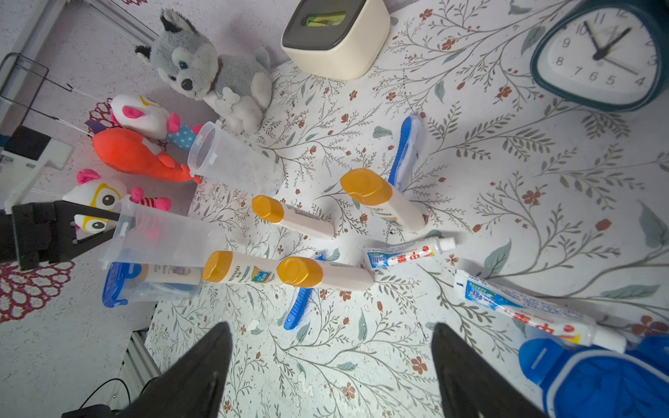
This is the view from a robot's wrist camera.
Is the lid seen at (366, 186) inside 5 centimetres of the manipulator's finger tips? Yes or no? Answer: No.
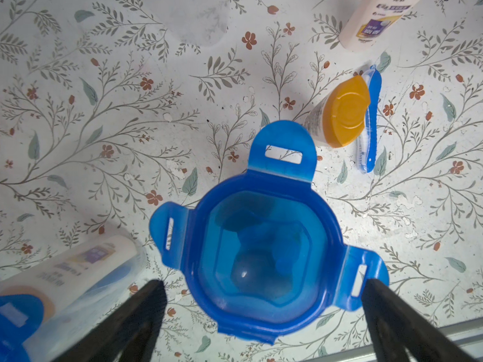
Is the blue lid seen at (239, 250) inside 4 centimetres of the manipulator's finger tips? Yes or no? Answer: Yes.
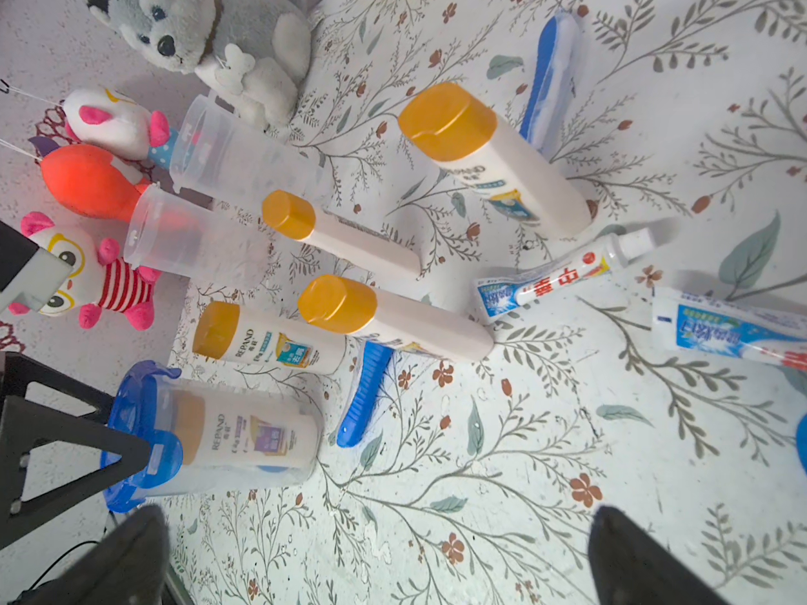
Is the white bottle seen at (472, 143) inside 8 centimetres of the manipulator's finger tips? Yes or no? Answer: No.
